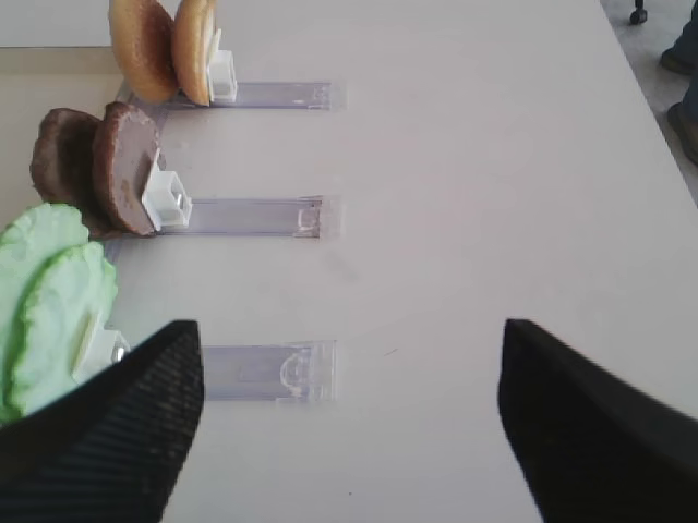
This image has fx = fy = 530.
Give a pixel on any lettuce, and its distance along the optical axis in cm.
column 49, row 295, 22 cm

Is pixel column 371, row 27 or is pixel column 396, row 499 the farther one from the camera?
Pixel column 371, row 27.

